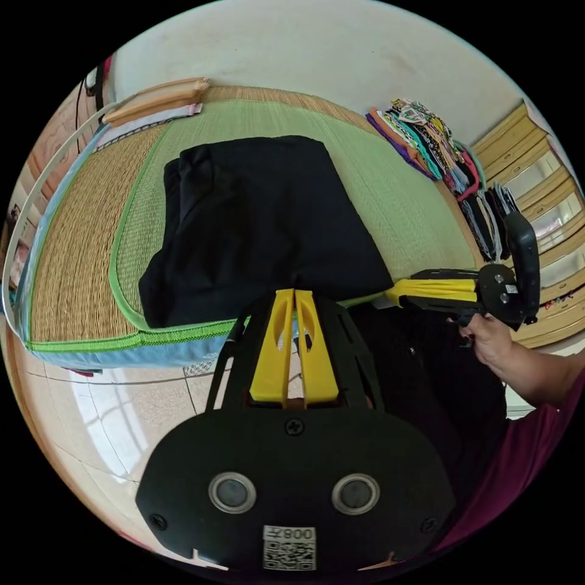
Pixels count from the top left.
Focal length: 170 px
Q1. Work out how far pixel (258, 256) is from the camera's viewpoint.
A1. In camera coordinates, pixel (258, 256) has a depth of 10.2 in.

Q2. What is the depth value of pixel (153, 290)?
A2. In camera coordinates, pixel (153, 290) has a depth of 7.5 in.

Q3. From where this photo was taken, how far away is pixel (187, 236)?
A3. From the lens, pixel (187, 236) is about 8.8 in away.

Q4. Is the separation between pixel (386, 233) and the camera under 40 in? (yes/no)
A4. Yes

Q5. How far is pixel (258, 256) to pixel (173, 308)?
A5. Taking depth into account, pixel (258, 256) and pixel (173, 308) are 5.9 in apart.

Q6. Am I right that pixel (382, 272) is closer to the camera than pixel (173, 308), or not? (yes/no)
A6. No

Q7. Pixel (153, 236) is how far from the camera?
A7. The range from the camera to pixel (153, 236) is 9.3 in.

